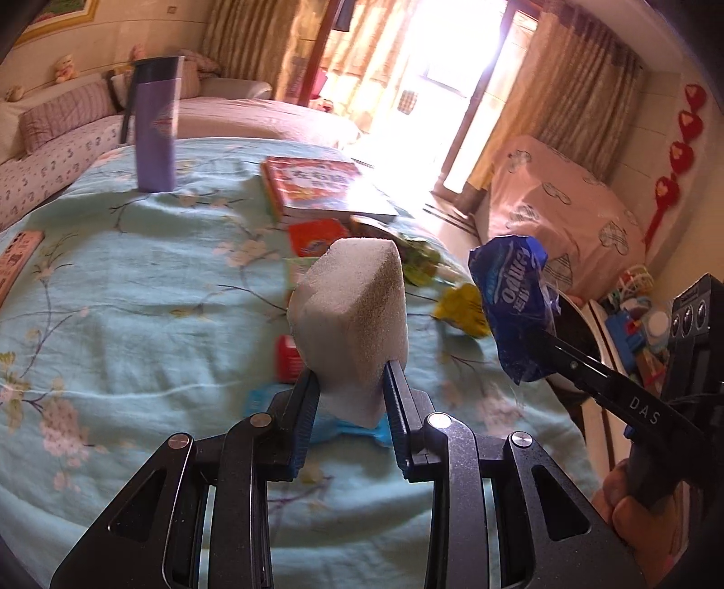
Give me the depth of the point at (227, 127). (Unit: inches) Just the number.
41.5
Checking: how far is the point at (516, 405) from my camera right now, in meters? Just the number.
0.221
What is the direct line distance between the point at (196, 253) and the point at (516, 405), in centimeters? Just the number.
35.0
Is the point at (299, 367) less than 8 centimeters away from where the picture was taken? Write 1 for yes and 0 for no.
0
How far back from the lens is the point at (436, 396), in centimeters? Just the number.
21.2
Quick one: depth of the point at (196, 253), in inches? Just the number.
9.8
